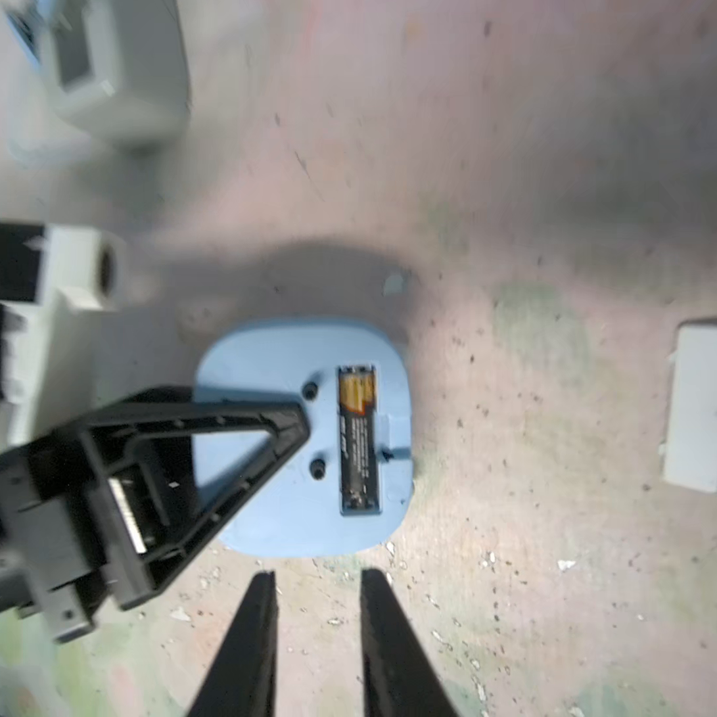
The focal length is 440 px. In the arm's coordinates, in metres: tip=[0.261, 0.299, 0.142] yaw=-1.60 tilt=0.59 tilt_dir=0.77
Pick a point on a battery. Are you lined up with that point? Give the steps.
Battery: at (356, 378)
Going straight down, the gripper lands at: (409, 458)
Offset right in the picture ~ -0.019 m
Offset up in the picture ~ 0.029 m
Picture right, in the arm's axes = (cos(yaw), sin(yaw)) = (cos(-1.60), sin(-1.60)) = (-0.029, -1.000)
Picture up, in the arm's axes = (-sin(yaw), cos(yaw)) = (1.000, -0.029)
Move = offset right * picture right + offset up * picture up = -0.019 * (-0.029, -1.000) + 0.029 * (1.000, -0.029) = (0.030, 0.018) m
New position = tip + move = (0.261, 0.299) + (0.030, 0.018) = (0.291, 0.317) m
Distance to move = sqrt(0.030**2 + 0.018**2) = 0.035 m
Lined up (within 0.02 m)? 0.035 >= 0.02, so no
